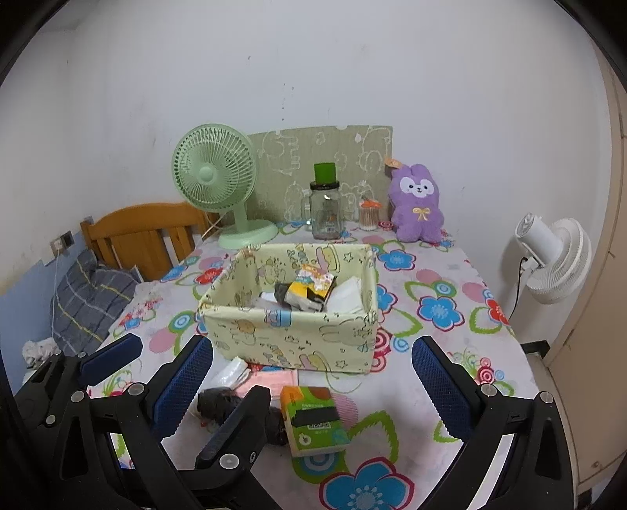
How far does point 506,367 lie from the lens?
0.732ft

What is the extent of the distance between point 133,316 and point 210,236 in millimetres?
375

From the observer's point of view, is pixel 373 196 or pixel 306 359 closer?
pixel 306 359

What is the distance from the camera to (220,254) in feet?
1.905

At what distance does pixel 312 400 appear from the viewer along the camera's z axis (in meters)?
0.209

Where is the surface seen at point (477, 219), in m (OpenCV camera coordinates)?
(0.524, -0.157, 0.621)

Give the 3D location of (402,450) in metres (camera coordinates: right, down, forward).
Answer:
(0.089, 0.178, 0.174)

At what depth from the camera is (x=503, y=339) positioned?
0.861 feet

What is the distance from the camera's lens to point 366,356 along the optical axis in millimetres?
243

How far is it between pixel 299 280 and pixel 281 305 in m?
0.057

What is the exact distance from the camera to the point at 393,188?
567mm

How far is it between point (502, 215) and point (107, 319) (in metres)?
1.447

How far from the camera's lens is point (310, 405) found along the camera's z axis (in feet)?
0.666

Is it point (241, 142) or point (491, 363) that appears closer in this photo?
point (491, 363)

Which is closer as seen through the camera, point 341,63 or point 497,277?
point 341,63

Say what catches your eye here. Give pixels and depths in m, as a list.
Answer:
- white wall (314, 71): 0.492 m

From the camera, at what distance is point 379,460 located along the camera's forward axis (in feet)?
0.557

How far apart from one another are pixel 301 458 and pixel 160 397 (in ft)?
0.620
